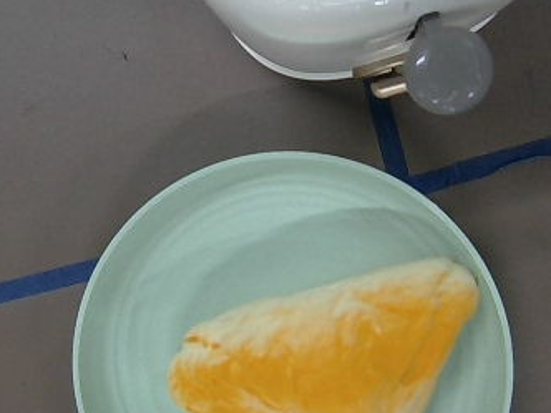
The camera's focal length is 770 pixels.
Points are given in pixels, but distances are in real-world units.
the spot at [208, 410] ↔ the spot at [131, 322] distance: 0.06 metres
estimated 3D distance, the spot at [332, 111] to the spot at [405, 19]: 0.15 metres
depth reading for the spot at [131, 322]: 0.36 metres
